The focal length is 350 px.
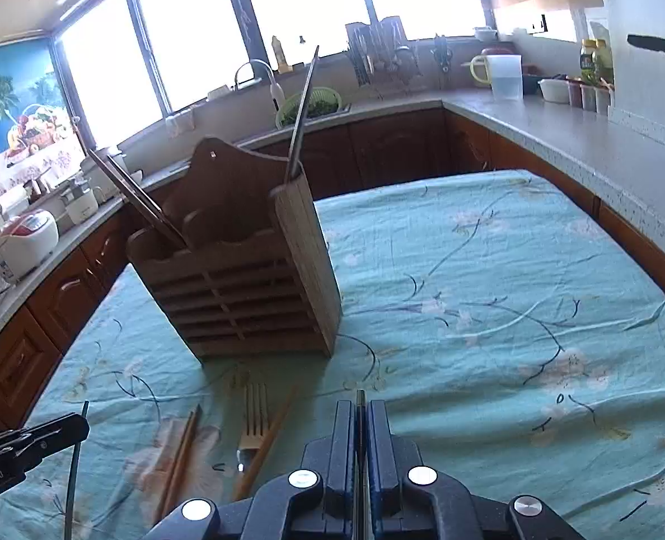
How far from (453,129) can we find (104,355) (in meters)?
1.15

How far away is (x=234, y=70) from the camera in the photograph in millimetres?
1678

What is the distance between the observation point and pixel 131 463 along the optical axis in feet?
0.73

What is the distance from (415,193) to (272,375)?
34.3 centimetres

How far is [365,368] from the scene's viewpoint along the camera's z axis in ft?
0.82

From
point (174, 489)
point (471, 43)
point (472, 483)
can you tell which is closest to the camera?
point (472, 483)

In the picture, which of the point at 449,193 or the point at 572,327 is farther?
the point at 449,193

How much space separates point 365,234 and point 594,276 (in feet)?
0.88

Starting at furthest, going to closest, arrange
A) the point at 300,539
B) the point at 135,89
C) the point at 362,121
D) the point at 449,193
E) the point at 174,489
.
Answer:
the point at 135,89
the point at 362,121
the point at 449,193
the point at 174,489
the point at 300,539

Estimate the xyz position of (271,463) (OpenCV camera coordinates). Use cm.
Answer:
(-4.3, 12.7, 20.0)

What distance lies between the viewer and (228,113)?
5.438 ft

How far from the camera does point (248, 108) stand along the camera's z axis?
5.377 feet

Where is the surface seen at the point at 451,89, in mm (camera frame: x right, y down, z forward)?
(523, -857, 1372)

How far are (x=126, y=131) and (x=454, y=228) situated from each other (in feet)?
7.41

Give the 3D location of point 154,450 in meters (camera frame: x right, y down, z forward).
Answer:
(-0.153, 0.144, 0.232)

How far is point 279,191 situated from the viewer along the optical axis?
0.21 metres

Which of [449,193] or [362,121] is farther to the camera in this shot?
[362,121]

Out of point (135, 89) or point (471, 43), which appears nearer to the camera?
point (471, 43)

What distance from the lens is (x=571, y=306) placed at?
0.24 m

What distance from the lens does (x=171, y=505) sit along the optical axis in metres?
0.18

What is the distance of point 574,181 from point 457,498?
19.35 inches

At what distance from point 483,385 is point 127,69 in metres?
2.40

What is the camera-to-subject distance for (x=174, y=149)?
1.75 meters
